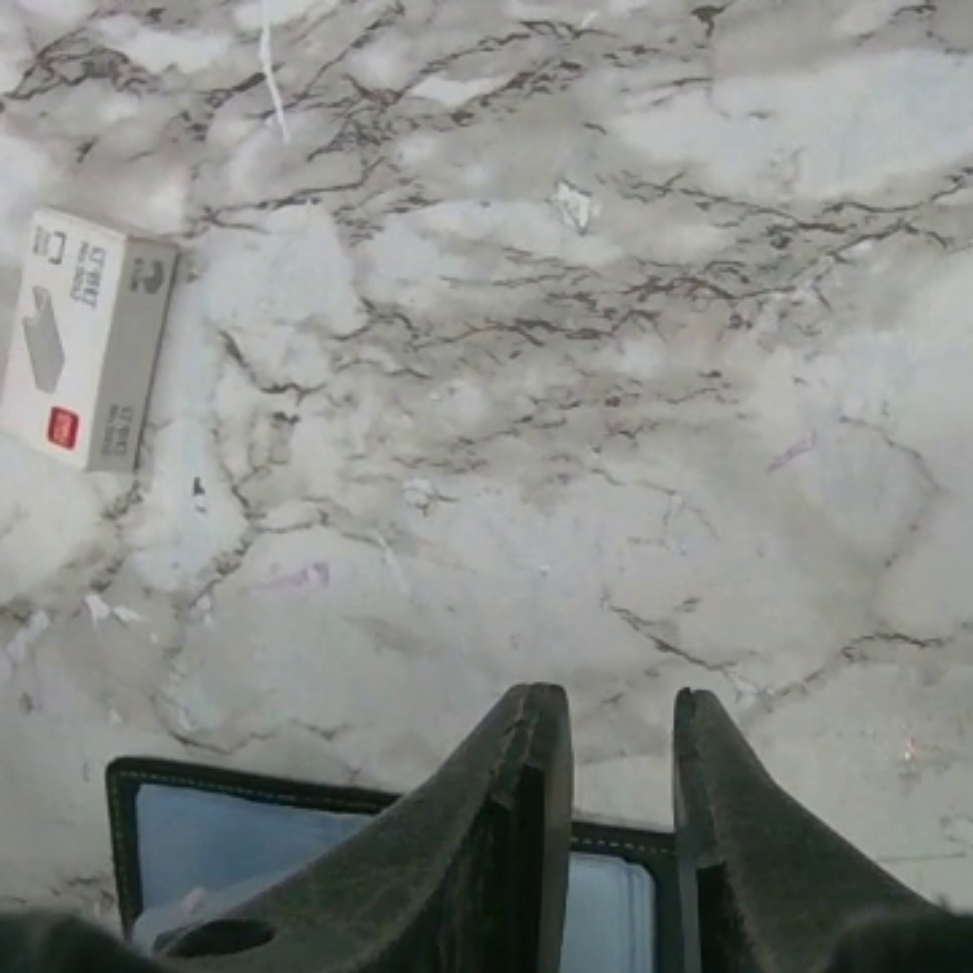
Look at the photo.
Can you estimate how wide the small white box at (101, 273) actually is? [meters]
Roughly 0.033 meters
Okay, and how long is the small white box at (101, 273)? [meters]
Roughly 0.053 meters
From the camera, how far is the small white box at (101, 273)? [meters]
Roughly 0.257 meters
